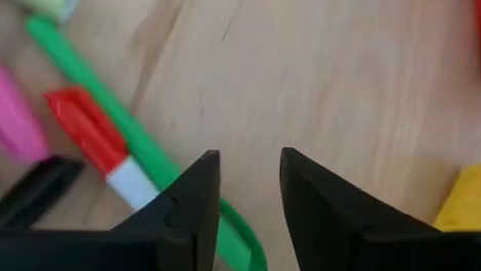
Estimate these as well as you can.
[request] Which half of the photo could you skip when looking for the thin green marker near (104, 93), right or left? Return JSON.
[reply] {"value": "right"}
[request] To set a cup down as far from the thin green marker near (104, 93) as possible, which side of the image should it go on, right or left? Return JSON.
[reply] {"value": "right"}
